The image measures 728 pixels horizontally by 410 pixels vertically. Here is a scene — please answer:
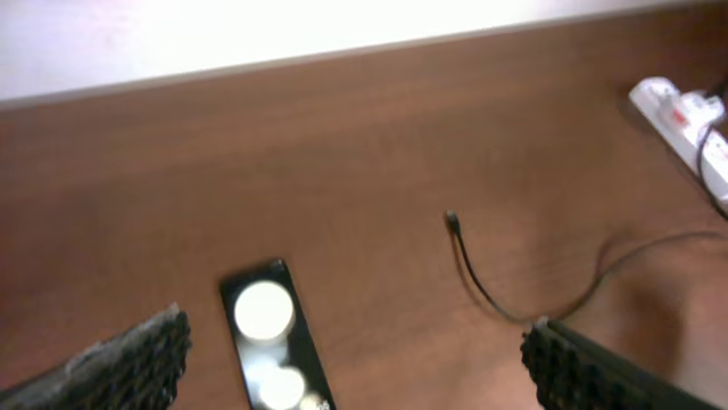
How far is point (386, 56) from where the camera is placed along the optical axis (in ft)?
1.911

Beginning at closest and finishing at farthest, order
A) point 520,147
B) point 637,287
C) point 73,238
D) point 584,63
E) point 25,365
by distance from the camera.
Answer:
point 25,365 → point 73,238 → point 637,287 → point 520,147 → point 584,63

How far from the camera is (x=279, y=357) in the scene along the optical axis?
1.162 feet

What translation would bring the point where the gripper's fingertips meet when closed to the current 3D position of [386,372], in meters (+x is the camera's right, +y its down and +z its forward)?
(0.022, 0.128, 0.262)

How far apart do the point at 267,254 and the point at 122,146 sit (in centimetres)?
23.7

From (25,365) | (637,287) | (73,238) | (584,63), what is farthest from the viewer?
(584,63)

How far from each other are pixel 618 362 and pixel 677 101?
629mm

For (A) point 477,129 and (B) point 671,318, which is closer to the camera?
(B) point 671,318

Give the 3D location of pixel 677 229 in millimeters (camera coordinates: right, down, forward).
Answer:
(408, 31, 476)

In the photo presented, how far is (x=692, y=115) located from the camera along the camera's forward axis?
1.655 ft

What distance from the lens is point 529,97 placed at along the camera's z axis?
571 mm

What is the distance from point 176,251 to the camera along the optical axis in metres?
0.396

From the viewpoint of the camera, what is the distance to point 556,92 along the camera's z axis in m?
0.583

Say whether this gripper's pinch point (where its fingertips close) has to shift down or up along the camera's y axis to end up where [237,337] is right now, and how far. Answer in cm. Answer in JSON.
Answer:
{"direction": "down", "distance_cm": 9.5}

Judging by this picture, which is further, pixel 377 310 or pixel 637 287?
pixel 637 287

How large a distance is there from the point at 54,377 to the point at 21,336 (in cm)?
39.8

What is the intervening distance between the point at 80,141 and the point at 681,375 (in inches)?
28.92

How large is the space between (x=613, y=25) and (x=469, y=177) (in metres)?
0.501

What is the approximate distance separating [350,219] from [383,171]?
8.2 centimetres

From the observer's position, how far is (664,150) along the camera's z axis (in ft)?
1.787

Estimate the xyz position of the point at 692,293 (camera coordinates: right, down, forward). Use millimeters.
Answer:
(389, 104, 434)

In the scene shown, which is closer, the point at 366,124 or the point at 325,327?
the point at 325,327

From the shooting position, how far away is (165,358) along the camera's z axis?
8.6cm

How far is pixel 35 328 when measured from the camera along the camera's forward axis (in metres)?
0.346

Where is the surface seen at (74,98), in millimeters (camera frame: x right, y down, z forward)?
(-380, -140, 478)

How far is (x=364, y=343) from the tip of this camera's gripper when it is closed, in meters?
0.293

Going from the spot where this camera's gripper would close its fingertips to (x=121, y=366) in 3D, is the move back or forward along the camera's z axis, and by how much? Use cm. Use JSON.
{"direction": "back", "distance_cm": 2.5}
